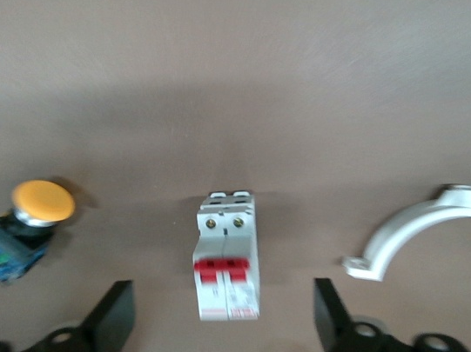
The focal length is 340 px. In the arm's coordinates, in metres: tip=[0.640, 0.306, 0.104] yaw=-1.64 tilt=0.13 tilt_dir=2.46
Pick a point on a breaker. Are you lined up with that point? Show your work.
Breaker: pixel (225, 255)
Going straight down, the gripper lands at: (232, 249)
Gap right in the image ≈ -0.004 m
Gap up in the image ≈ -0.003 m
Image right, in the arm's axes = (cos(yaw), sin(yaw)) = (cos(-1.64), sin(-1.64)) = (-0.069, -0.998)
Image up, in the arm's axes = (-sin(yaw), cos(yaw)) = (0.998, -0.069)
Move = gap right × image right + gap up × image up = -0.004 × (-0.069, -0.998) + (-0.003) × (0.998, -0.069) = (-0.003, 0.004) m
Target = tip + move = (0.640, 0.306) + (-0.003, 0.004) = (0.637, 0.310) m
Length of the move = √((-0.003)² + 0.004²) = 0.005 m
Lined up (within 0.02 m)? 0.005 < 0.02, so yes
